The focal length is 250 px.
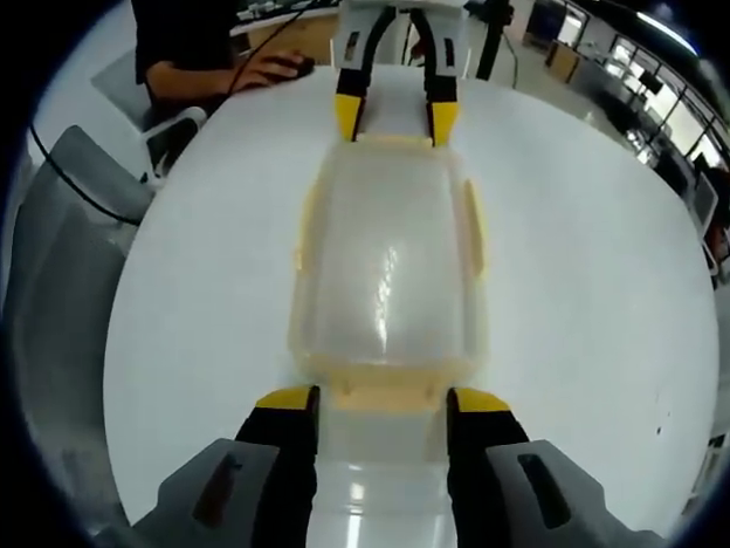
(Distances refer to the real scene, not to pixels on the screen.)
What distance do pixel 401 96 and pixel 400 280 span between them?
0.226 metres

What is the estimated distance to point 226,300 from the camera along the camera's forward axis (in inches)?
5.70

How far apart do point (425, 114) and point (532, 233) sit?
161 millimetres

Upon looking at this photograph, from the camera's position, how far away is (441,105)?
0.151 m

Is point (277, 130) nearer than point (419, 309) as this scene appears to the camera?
No

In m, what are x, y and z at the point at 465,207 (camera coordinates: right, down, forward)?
(0.071, -0.048, 0.164)

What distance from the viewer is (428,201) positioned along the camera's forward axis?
166mm

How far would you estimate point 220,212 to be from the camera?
0.173 meters

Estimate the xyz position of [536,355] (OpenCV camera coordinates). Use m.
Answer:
(0.107, 0.051, 0.123)

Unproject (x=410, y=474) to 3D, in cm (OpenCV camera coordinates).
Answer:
(2.3, 11.0, 10.2)

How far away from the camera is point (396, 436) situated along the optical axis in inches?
4.40

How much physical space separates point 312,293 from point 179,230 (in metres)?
0.144

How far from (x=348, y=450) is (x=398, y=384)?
0.047m

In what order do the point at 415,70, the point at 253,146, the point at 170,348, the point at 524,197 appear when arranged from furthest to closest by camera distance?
1. the point at 415,70
2. the point at 253,146
3. the point at 524,197
4. the point at 170,348

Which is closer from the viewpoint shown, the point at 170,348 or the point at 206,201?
the point at 170,348

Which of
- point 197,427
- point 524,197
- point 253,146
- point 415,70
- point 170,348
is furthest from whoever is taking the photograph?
point 415,70

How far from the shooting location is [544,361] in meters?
0.121

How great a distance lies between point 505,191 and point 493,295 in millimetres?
95

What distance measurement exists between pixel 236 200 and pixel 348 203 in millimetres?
93

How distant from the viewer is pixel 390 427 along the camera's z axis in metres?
0.114

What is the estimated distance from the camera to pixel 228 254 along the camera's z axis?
0.158 meters

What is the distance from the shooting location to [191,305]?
0.144m

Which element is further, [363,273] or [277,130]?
[277,130]
